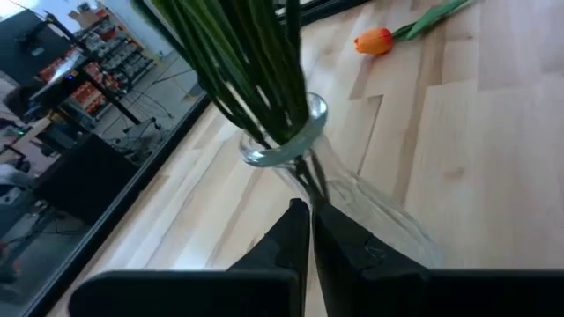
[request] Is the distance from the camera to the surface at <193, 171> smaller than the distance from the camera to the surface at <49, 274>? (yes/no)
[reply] Yes.
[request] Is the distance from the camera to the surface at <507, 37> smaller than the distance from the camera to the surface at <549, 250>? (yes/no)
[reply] No.
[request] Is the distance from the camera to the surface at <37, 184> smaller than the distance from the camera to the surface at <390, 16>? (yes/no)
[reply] No.
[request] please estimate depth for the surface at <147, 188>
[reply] 462mm or so.
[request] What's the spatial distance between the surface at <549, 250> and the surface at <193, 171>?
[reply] I'd say 390mm.
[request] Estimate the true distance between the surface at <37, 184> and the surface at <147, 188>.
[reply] roughly 2311mm
